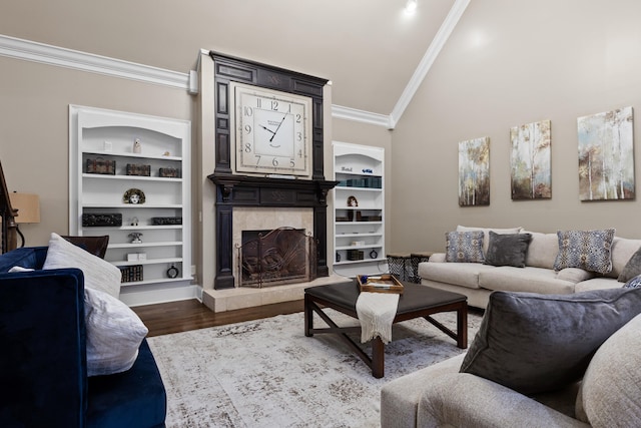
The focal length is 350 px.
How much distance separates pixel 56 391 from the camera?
1031 mm

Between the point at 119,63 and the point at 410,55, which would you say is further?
the point at 410,55

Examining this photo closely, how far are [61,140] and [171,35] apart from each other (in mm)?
1783

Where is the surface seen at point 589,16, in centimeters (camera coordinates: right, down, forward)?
(305, -224, 397)

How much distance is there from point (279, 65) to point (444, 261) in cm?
353

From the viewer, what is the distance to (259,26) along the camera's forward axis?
449 centimetres

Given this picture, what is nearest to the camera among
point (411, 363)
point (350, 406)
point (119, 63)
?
point (350, 406)

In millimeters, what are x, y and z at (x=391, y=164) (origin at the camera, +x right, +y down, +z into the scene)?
(1335, -928, 6613)

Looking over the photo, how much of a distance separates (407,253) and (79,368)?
17.0 feet

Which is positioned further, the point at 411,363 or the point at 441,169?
the point at 441,169

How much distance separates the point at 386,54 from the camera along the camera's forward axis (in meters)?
5.49

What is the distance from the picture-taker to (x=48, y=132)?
3.96 m

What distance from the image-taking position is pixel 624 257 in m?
3.22

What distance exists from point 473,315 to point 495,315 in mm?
3135

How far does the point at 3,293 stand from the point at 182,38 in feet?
13.6

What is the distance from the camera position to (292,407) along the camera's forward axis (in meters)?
1.94

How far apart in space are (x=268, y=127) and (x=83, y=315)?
13.5ft

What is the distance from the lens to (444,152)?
5.62m

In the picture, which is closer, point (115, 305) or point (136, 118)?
point (115, 305)

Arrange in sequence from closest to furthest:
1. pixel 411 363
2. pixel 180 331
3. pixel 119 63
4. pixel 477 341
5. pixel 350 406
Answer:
pixel 477 341 → pixel 350 406 → pixel 411 363 → pixel 180 331 → pixel 119 63

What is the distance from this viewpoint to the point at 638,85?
3611 millimetres

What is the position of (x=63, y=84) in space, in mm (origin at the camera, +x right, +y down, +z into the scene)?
(-2967, -1492, 4039)

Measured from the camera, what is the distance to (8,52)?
149 inches
